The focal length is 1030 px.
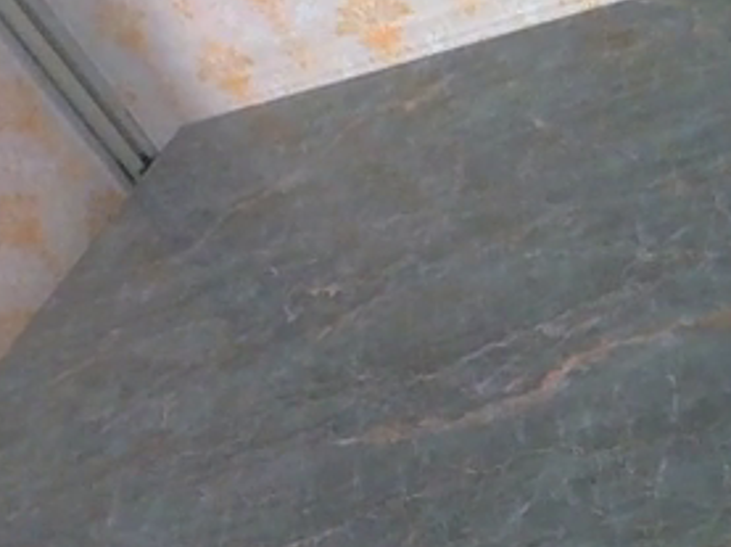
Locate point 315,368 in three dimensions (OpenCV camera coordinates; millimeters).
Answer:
(-25, 46, 500)

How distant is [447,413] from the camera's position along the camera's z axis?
0.428m

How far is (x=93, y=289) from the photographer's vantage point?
71.3 cm

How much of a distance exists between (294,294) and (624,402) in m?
0.224

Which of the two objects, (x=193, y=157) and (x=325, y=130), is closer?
(x=325, y=130)

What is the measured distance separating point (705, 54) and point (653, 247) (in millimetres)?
134

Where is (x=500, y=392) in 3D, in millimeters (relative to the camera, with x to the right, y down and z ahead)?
(53, 48, 422)

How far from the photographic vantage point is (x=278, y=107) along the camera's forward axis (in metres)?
0.775

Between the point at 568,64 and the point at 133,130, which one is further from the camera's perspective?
the point at 133,130

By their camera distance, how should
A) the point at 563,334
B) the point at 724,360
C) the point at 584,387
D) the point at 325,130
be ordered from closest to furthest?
the point at 724,360
the point at 584,387
the point at 563,334
the point at 325,130

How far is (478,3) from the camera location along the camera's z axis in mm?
657

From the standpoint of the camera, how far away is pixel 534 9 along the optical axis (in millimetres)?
644

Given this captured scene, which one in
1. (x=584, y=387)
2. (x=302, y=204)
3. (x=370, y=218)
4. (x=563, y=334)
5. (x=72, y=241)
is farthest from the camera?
(x=72, y=241)

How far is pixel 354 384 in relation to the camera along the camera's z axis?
0.475m

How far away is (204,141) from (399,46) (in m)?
0.183

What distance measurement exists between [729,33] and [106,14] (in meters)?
0.470

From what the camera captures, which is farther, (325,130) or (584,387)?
(325,130)

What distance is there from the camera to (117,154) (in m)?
0.877

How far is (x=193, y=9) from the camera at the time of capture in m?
0.762

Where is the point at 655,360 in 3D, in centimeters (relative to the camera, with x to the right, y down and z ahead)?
(10.5, 3.3, 39.4)

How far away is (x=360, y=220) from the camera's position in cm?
58.6

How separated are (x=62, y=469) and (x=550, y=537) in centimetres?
30.6

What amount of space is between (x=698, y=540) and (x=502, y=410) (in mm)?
103
